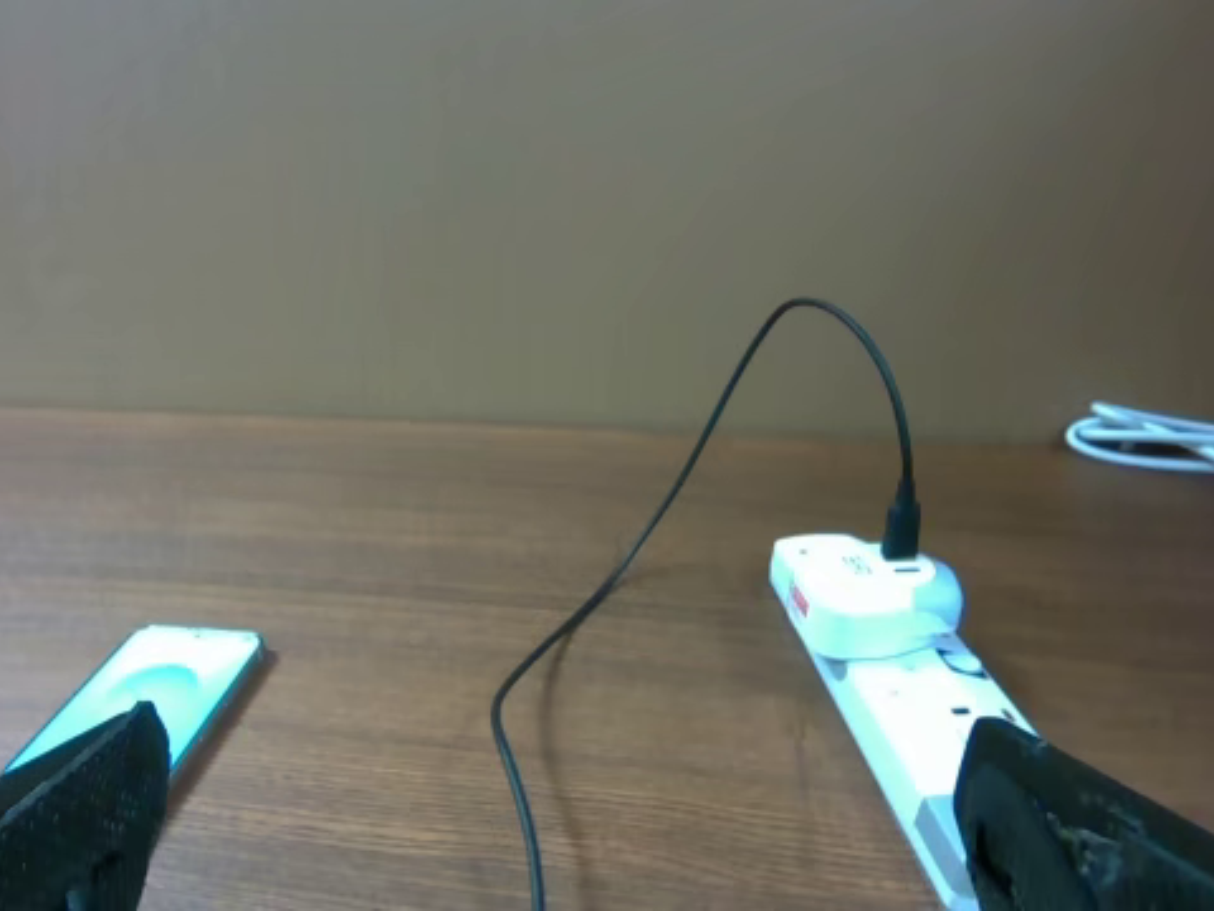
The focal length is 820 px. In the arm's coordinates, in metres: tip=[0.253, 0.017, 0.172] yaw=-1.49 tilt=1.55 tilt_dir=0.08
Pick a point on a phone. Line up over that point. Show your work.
Phone: pixel (180, 666)
Going straight down, the gripper lands: below the picture
Error right in the picture ≈ -0.176 m
Error up in the picture ≈ 0.222 m
Picture right, in the arm's axes = (cos(yaw), sin(yaw)) = (cos(-1.49), sin(-1.49)) = (0.081, -0.997)
Picture up, in the arm's axes = (-sin(yaw), cos(yaw)) = (0.997, 0.081)
Move = error right × picture right + error up × picture up = -0.176 × (0.081, -0.997) + 0.222 × (0.997, 0.081) = (0.207, 0.193) m
Goal = tip + move = (0.253, 0.017) + (0.207, 0.193) = (0.460, 0.210) m
Distance to move = √(0.207² + 0.193²) = 0.283 m
Already lined up (within 0.02 m)? 0.283 ≥ 0.02, so no
